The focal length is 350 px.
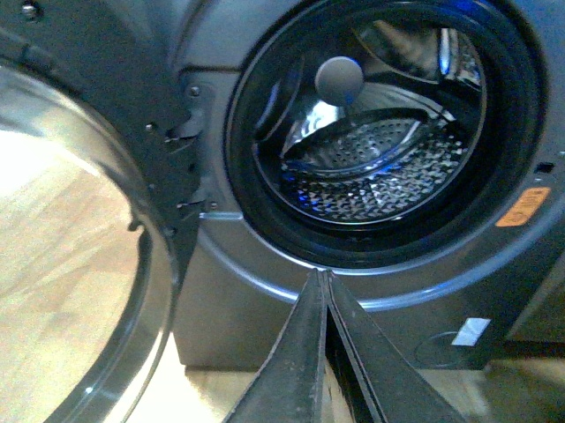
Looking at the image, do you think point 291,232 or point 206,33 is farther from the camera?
point 291,232

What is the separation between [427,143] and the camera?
85.5cm

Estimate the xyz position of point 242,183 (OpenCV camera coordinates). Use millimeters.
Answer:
(-51, -41, 451)

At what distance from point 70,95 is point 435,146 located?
787mm

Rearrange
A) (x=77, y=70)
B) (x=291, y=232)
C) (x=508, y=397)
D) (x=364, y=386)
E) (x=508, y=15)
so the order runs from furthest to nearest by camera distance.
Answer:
(x=508, y=397) → (x=291, y=232) → (x=508, y=15) → (x=77, y=70) → (x=364, y=386)

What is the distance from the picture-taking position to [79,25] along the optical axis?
0.24m

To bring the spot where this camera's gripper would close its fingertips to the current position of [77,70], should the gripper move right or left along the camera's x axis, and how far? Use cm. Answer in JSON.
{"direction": "left", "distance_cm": 15.2}

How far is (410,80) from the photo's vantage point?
0.81 meters

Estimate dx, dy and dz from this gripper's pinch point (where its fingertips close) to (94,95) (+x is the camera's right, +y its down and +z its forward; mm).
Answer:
(-149, -108, 157)

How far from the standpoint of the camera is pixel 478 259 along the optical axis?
513mm

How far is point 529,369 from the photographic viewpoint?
0.71 m

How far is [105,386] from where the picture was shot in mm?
347

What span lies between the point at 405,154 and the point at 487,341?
46.0 cm

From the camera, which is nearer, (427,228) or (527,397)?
(427,228)

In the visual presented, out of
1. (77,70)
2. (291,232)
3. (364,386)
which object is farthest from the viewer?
(291,232)

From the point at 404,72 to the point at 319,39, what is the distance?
52.1cm

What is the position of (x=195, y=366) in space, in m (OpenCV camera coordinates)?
(-0.172, 0.298, 0.696)

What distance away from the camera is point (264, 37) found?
1.128 feet

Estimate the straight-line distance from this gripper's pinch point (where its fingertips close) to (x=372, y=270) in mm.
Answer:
458

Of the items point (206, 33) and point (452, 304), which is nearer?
point (206, 33)

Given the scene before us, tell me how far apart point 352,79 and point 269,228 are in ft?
1.57

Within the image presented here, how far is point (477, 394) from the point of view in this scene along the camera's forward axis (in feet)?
2.18

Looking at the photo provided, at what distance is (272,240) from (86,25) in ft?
1.12

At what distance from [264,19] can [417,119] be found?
2.072 feet

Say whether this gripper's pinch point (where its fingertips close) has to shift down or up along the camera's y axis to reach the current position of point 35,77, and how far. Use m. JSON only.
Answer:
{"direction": "up", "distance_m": 0.105}

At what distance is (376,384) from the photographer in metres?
0.06

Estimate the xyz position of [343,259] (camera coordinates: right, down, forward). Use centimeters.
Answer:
(9.4, 6.6, 53.8)
